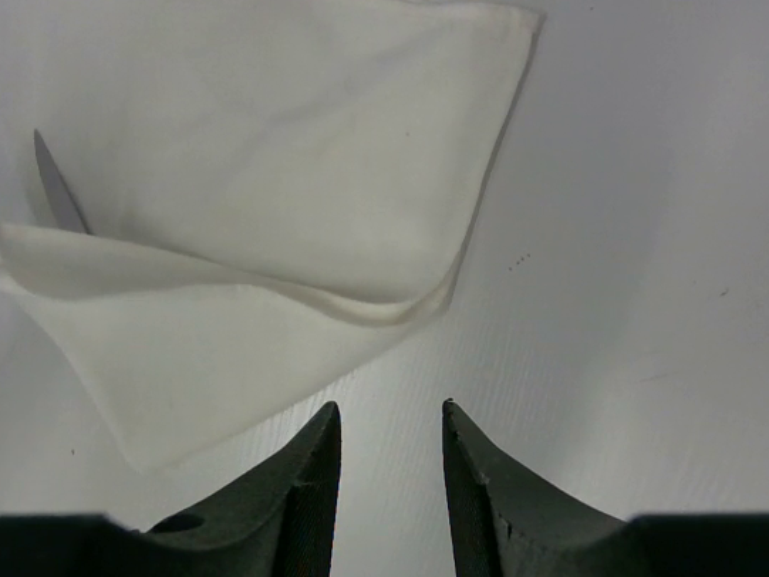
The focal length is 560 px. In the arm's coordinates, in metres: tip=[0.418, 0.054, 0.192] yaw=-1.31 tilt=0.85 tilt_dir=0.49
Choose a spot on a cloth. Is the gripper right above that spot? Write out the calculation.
Cloth: pixel (272, 154)
Going straight down, the gripper lands at: (468, 353)
Offset right in the image ≈ -0.121 m
Offset up in the image ≈ 0.122 m
Image right, in the arm's axes = (cos(yaw), sin(yaw)) = (cos(-1.31), sin(-1.31)) = (0.258, -0.966)
Image up, in the arm's axes = (-sin(yaw), cos(yaw)) = (0.966, 0.258)
Move = offset right · image right + offset up · image up = -0.121 · (0.258, -0.966) + 0.122 · (0.966, 0.258) = (0.087, 0.148) m
Target = tip + move = (0.418, 0.054) + (0.087, 0.148) = (0.505, 0.202) m
Distance to move = √(0.087² + 0.148²) = 0.172 m
Lined up (within 0.02 m)? 0.172 ≥ 0.02, so no
